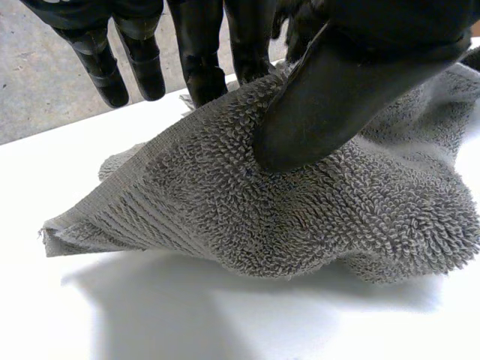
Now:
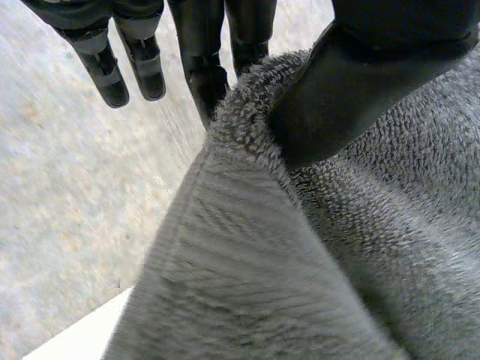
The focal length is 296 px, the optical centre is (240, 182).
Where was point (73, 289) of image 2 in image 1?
out of view
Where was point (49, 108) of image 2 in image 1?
out of view
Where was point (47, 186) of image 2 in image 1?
out of view
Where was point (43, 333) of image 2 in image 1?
out of view
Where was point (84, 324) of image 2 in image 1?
out of view
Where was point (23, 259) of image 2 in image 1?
out of view
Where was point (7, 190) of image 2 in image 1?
out of view
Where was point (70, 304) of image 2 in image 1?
out of view
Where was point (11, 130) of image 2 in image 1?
out of view
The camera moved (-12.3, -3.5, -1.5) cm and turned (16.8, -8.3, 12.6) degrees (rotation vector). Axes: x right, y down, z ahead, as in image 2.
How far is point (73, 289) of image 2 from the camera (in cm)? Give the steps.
In image 1: out of view, so can't triangulate
Depth ≈ 58.5 cm
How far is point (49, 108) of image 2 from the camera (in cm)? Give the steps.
In image 1: out of view, so can't triangulate
Depth ≈ 57.7 cm
